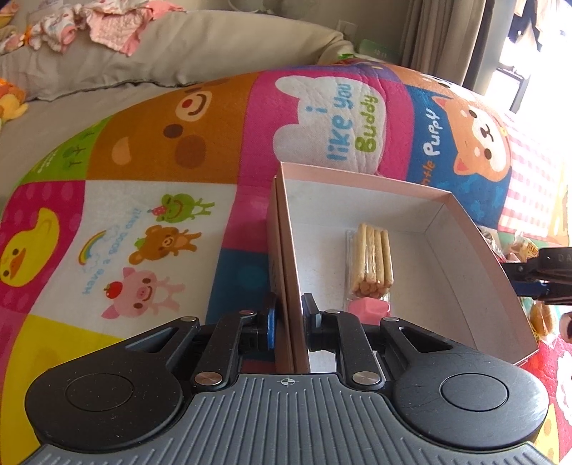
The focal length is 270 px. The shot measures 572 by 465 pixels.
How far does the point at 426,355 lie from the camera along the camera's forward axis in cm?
6.6

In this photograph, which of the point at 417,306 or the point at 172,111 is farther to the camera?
the point at 172,111

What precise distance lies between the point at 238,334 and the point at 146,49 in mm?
966

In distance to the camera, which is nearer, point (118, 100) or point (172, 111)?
point (172, 111)

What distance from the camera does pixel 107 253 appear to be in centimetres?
22.7

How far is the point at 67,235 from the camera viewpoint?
0.252m

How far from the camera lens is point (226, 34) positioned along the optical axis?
2.150ft

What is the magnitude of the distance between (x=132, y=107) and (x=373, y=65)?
0.381 meters

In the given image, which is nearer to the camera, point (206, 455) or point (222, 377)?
point (206, 455)

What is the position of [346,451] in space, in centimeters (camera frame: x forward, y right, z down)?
(3.8, 1.2, 4.0)

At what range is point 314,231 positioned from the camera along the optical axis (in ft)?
0.805

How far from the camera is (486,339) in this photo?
0.172 meters

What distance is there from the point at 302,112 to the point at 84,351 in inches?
12.20

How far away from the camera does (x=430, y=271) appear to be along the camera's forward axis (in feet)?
0.795

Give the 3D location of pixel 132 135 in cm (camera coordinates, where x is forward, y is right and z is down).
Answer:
(26.9, -18.3, -12.1)

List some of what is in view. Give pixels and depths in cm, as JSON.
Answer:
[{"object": "pink box", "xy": [361, 180], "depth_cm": 22.7}, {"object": "pink cube", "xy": [368, 310], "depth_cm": 18.3}, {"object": "stick pack", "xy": [370, 259], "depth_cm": 21.7}, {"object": "mat", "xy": [150, 142], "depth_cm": 26.9}]

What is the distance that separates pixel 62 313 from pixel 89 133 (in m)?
0.252

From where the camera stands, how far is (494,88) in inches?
20.62
